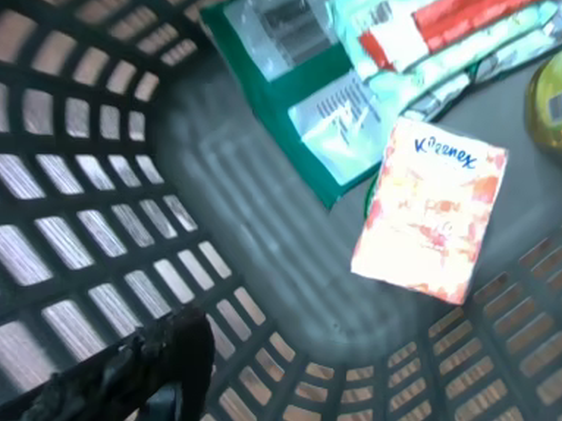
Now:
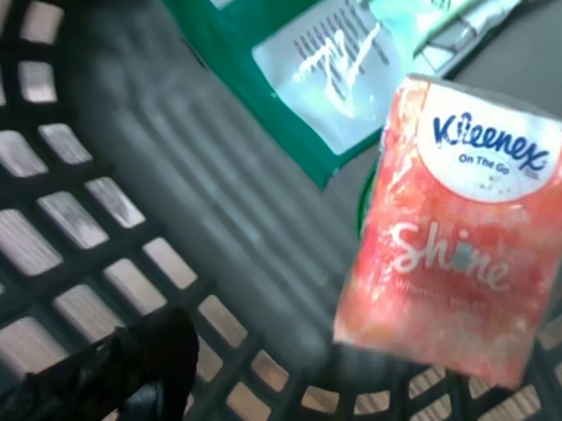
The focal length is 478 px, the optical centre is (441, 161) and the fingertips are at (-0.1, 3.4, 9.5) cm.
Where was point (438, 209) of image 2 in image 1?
[416, 190]
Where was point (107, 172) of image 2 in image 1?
[174, 192]
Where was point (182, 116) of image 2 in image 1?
[229, 156]
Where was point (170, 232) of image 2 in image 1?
[213, 239]
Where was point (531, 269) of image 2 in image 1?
[470, 226]
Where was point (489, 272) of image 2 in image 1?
[445, 227]
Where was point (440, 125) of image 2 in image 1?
[418, 143]
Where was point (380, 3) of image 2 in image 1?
[377, 82]
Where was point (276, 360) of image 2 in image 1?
[286, 341]
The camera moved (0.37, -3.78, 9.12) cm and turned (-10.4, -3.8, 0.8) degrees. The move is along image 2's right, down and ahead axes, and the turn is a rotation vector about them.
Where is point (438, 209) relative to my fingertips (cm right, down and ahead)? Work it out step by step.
In image 1: (416, 190)
Lens distortion: small
Without the rotation = (416, 190) rotated by (10.4, 3.8, -0.8) degrees = (448, 103)
Disparity in y = 103 - 209 = -106 px
Pixels from centre = 103 - 161 = -58 px
Depth = (focal length * move down - pixels from centre * move ahead) / disparity = (478 * (-3.78) - (-58) * 9.12) / (-106) = (-1806.84 - (-528.96)) / (-106) = -1277.88 / (-106) = 12.1 cm
Right of the camera = (x - centre x) * depth / focal length = (438 - 441) * 12.1 / 478 = -0.1 cm
Down from the camera = (y - centre y) * depth / focal length = (209 - 161) * 12.1 / 478 = 1.2 cm
Offset = (right, down, depth) - fingertips = (-0.1, 1.2, 12.1) - (-0.1, 3.4, 9.5) = (0.0, -2.2, 2.6) cm
Would closing now pinch that exact spot? no
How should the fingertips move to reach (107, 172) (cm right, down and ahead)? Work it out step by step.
In image 1: (174, 192)
Lens distortion: small
Without the rotation = (174, 192) rotated by (10.4, 3.8, -0.8) degrees = (213, 109)
Disparity in x = 213 - 107 = 106 px
Pixels from centre = 213 - 441 = -228 px
Depth = (focal length * move right - pixels from centre * move ahead) / disparity = (478 * 0.37 - (-228) * 9.12) / 106 = (176.86 - (-2079.36)) / 106 = 2256.22 / 106 = 21.3 cm
Right of the camera ~ -15.1 cm
Down from the camera ~ 0.5 cm
Offset = (right, down, depth) - fingertips = (-15.1, 0.5, 21.3) - (-0.1, 3.4, 9.5) = (-15.0, -2.9, 11.8) cm
Would closing now pinch that exact spot? no
